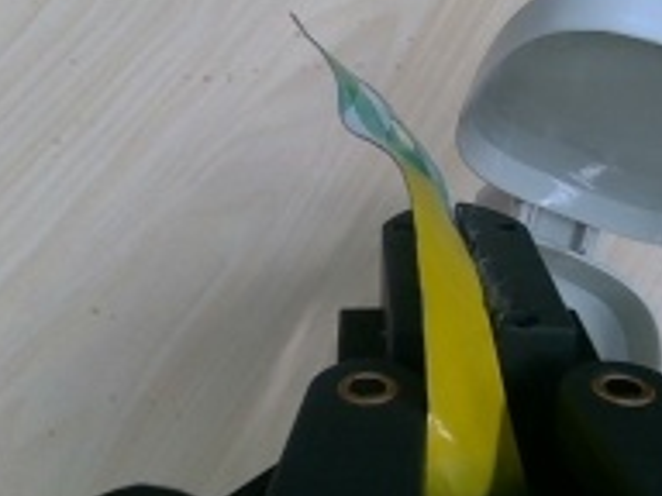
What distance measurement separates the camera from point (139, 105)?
0.982ft

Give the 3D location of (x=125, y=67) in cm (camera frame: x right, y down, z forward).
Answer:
(-8.2, -7.3, 30.3)

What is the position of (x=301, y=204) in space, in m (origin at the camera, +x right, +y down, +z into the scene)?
(-0.011, -0.017, 0.295)

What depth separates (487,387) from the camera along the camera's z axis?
7.9 cm

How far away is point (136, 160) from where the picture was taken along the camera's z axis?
0.965 ft

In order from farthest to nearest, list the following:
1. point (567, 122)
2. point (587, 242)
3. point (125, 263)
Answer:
point (125, 263) → point (587, 242) → point (567, 122)

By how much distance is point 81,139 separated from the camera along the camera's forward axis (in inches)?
11.59

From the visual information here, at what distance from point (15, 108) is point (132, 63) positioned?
4.8 cm

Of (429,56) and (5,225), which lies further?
(429,56)

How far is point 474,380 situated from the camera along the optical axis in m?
0.079

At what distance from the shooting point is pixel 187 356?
0.913 feet

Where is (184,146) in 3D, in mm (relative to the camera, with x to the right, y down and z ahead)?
(-57, -40, 297)

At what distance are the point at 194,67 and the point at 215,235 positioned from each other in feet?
0.235

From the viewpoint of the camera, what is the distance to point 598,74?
142 millimetres

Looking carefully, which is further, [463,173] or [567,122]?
[463,173]

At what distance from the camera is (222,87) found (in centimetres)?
30.4

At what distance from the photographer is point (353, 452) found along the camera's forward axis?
6.4 centimetres

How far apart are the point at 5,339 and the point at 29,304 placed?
0.047ft

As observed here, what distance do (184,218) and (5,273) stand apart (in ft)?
0.219

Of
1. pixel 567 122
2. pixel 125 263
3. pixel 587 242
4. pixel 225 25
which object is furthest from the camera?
pixel 225 25

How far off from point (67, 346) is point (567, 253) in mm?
181

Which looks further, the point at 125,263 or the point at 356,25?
the point at 356,25

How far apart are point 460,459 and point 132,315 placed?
0.224 meters
